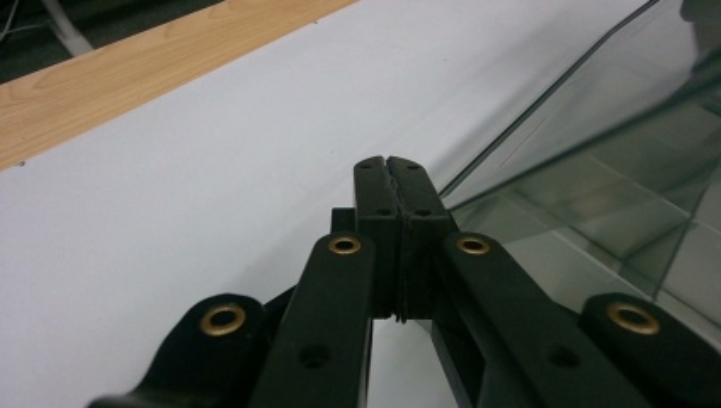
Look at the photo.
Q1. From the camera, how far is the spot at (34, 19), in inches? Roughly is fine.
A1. Looks like 49 inches.

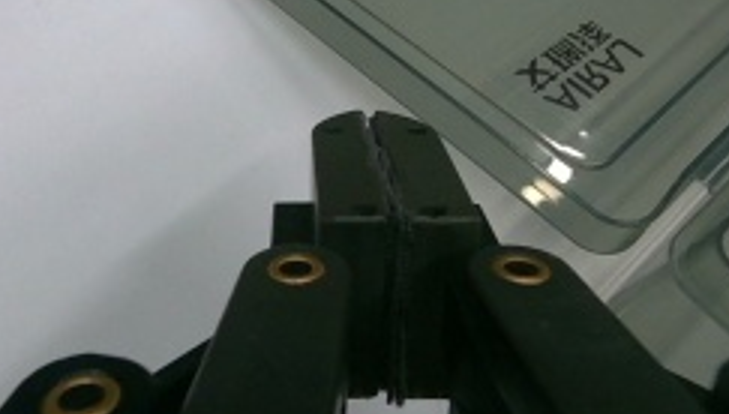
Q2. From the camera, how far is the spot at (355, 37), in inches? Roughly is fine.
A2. Looks like 6 inches.

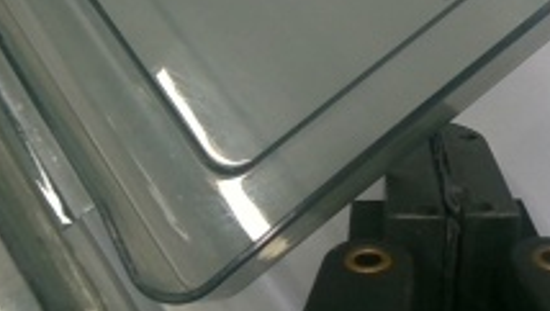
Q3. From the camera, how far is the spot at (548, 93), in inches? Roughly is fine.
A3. Looks like 5 inches.

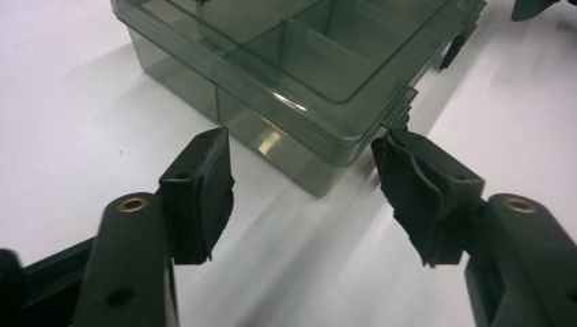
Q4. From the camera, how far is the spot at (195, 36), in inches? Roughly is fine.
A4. Looks like 5 inches.

